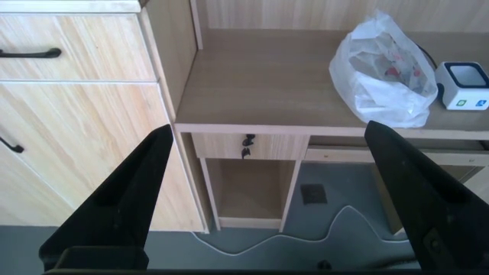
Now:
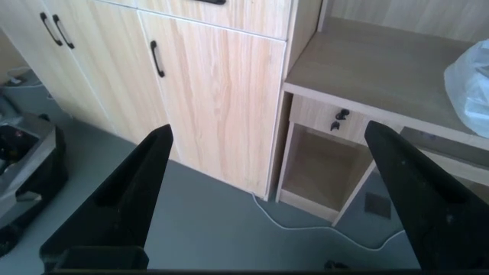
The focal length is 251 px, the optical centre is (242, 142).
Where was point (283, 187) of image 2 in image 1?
[219, 215]
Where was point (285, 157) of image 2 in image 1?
[209, 190]
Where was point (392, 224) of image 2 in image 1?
[331, 207]
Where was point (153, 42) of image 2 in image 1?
out of view
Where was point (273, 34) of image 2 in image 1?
[138, 78]
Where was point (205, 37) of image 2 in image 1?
[55, 96]
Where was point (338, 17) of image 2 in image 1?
[217, 28]
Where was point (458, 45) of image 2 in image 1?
[332, 35]
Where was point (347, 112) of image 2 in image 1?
[253, 136]
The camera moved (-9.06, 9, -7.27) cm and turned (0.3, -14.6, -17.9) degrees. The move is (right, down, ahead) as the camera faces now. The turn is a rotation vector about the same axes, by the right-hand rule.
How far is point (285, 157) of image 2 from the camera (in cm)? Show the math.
In image 1: (209, 190)
Lens distortion: small
Corrected for the turn = (209, 190) rotated by (-0.3, 14.6, 17.9) degrees = (259, 188)
Parallax in y = 188 - 157 = 31 px
Pixels from centre = 188 - 142 = 46 px
Depth = (focal length * move down - pixels from centre * move ahead) / parallax = (251 * 9 - 46 * (-7.27)) / 31 = (2259 - (-334.42)) / 31 = 2593.42 / 31 = 83.7 cm
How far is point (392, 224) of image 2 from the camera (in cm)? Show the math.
In image 1: (331, 207)
Lens distortion: small
Corrected for the turn = (331, 207) rotated by (-0.3, 14.6, 17.9) degrees = (382, 255)
Parallax in y = 255 - 224 = 31 px
Pixels from centre = 255 - 142 = 113 px
Depth = (focal length * move down - pixels from centre * move ahead) / parallax = (251 * 9 - 113 * (-7.27)) / 31 = (2259 - (-821.51)) / 31 = 3080.51 / 31 = 99.4 cm
